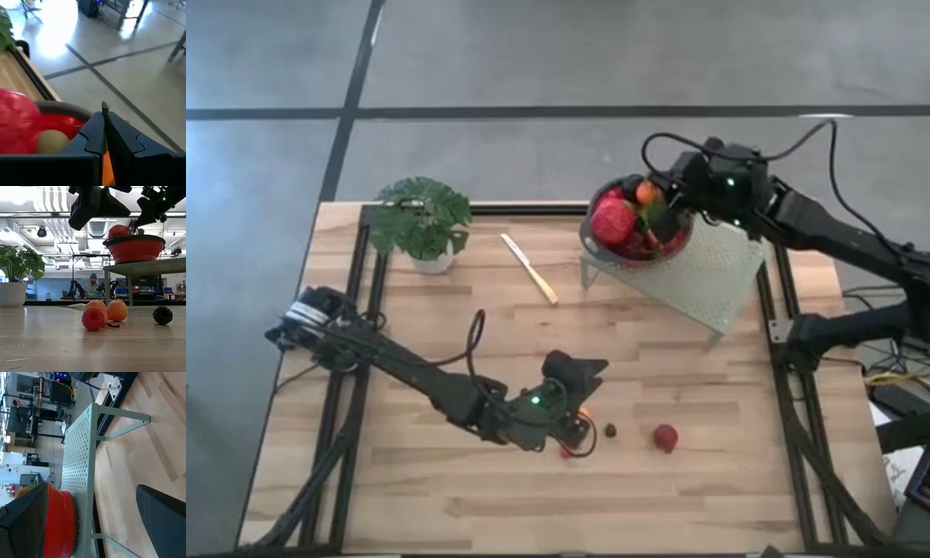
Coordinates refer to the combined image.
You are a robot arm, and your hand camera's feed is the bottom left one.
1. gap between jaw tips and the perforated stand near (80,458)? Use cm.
About 25.9 cm.
